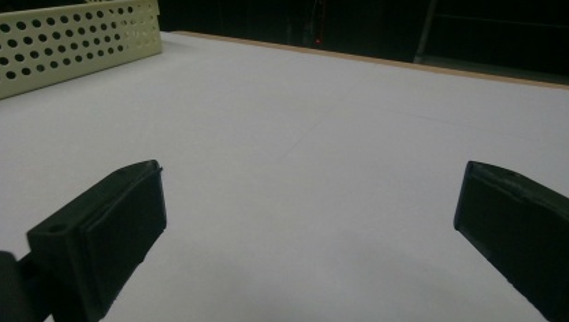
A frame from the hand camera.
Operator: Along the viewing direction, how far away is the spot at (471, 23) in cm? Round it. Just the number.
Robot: 136
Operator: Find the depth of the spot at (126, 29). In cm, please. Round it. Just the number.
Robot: 42
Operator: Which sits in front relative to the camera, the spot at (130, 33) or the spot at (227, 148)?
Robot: spot at (227, 148)
